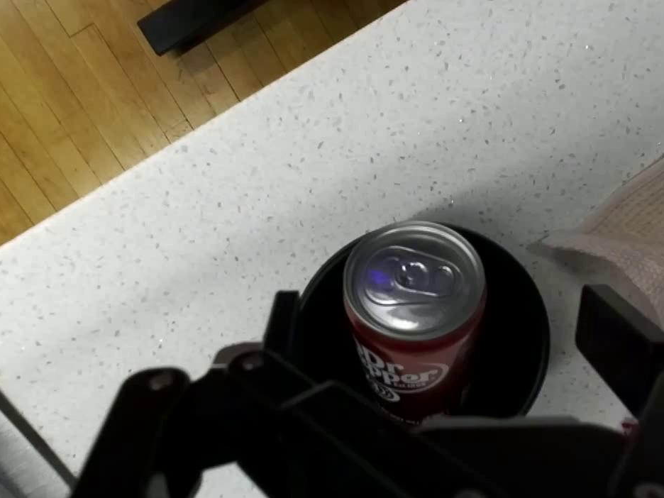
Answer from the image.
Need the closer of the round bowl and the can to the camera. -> can
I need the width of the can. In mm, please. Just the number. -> 56
